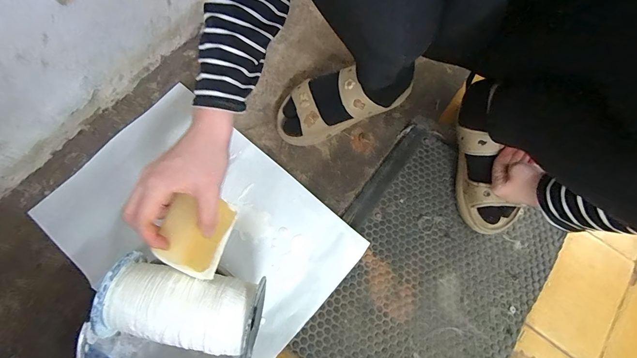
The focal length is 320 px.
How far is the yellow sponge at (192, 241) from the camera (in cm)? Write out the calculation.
Edges: (220, 198), (190, 276)
Actual size ≈ 9.4 cm
Size in the image = √((220 − 190)² + (276 − 198)²) = 84 px
Distance from the camera = focal length × actual size / size in the image = 320 × 9.4 / 84 = 35.8 cm
